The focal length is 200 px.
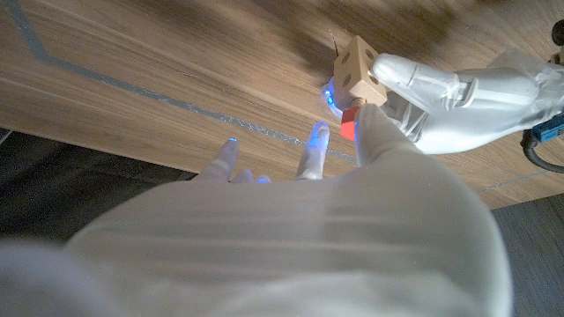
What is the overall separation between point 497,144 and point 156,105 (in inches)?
27.26

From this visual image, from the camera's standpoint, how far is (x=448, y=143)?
0.624 feet

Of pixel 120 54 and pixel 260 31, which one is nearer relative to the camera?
pixel 260 31

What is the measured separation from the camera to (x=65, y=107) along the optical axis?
0.364m

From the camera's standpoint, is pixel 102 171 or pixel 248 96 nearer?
pixel 248 96

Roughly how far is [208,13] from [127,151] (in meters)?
0.405

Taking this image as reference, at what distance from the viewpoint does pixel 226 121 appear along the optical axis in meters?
0.380

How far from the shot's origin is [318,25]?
0.240m

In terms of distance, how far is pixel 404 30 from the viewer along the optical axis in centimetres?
24.1

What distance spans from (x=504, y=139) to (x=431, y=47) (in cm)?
31.6

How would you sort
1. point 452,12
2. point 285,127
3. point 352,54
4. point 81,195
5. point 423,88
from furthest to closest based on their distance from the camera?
point 81,195
point 285,127
point 452,12
point 352,54
point 423,88

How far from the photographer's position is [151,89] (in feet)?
1.062

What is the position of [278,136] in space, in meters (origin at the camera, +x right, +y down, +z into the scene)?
(-0.017, -0.056, 0.416)

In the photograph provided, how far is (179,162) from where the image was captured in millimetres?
511

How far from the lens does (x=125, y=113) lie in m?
0.371

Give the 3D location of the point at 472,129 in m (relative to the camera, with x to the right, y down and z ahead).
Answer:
(0.163, -0.028, 0.171)

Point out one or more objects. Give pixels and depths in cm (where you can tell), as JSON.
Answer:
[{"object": "screw", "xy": [350, 121]}, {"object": "block", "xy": [357, 72], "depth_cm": 16.3}]

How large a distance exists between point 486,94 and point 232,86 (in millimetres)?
299
